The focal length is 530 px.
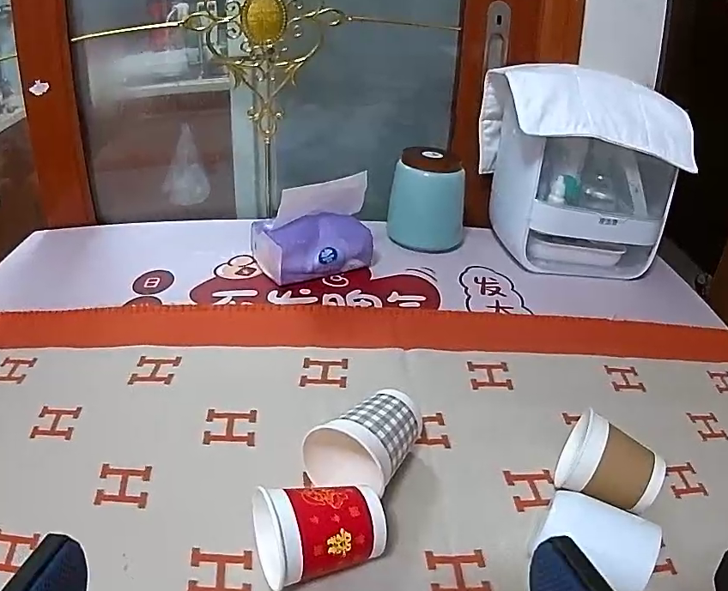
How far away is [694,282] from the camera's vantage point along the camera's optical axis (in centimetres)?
249.3

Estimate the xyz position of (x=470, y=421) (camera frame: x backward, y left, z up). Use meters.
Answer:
(-0.489, -0.103, -0.118)

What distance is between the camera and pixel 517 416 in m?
0.50

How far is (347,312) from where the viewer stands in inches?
24.86

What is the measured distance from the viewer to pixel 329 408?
0.49 meters

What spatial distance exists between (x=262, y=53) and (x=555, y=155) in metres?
0.45

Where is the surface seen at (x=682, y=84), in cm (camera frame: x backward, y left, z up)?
(-263.6, -195.5, 137.4)

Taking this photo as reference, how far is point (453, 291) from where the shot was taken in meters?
0.70

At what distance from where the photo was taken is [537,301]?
2.285 ft

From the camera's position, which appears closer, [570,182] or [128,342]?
[128,342]

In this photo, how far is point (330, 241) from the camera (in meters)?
0.69

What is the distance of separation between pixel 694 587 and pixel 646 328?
40.5 cm

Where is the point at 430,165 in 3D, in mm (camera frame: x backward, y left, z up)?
(-740, -97, 188)

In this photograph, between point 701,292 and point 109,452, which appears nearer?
point 109,452

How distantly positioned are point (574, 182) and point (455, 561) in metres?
0.55

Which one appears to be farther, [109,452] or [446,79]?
[446,79]

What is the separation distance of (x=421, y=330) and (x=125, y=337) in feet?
1.12

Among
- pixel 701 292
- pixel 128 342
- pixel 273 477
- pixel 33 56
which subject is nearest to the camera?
pixel 273 477

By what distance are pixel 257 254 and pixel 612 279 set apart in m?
0.55

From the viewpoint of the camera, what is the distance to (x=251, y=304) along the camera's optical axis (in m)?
0.63

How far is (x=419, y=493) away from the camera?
0.41 metres

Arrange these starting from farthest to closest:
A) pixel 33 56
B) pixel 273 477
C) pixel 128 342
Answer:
1. pixel 33 56
2. pixel 128 342
3. pixel 273 477

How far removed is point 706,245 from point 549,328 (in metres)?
2.56
